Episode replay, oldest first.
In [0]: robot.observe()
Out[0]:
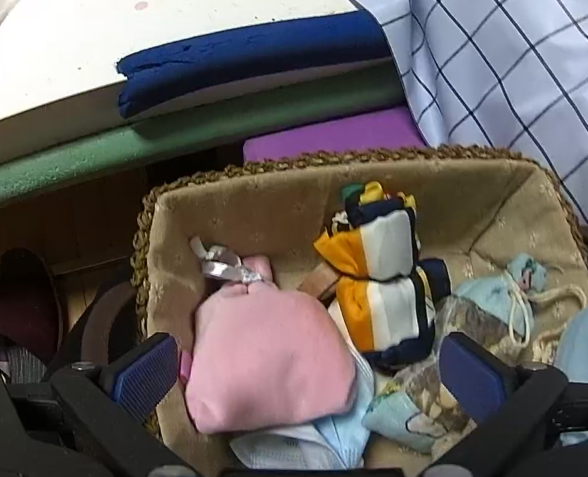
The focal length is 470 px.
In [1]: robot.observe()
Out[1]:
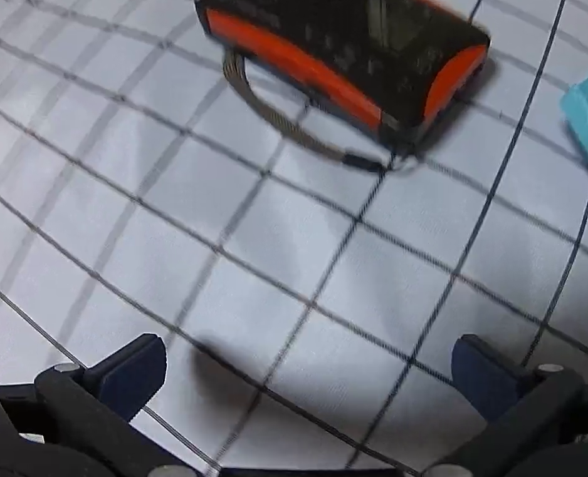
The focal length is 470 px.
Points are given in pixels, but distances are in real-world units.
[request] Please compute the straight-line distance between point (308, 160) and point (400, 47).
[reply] ~0.058m
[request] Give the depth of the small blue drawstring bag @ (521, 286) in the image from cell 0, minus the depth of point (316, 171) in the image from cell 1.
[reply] 0.050m
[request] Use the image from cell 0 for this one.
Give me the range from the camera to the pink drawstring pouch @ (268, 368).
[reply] ~0.214m
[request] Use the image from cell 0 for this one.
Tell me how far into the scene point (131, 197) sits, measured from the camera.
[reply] ~0.547m
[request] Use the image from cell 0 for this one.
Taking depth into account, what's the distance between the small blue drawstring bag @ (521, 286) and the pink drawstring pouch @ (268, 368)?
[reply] ~0.140m
